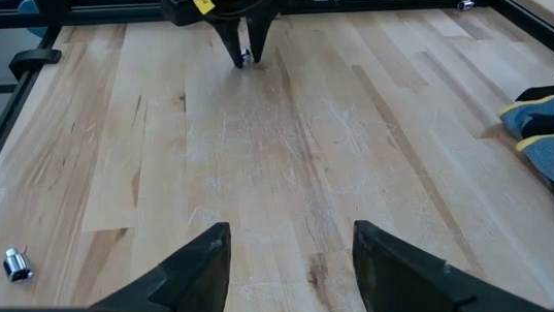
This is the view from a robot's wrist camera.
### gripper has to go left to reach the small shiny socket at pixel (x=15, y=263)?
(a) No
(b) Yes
b

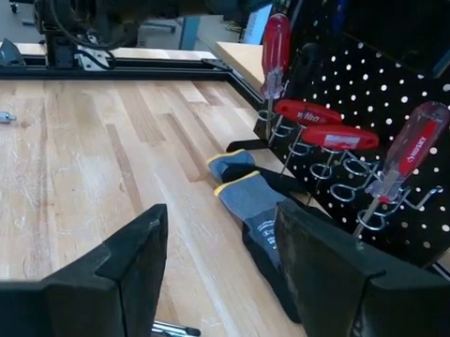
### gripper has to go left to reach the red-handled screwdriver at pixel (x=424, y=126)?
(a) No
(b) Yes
a

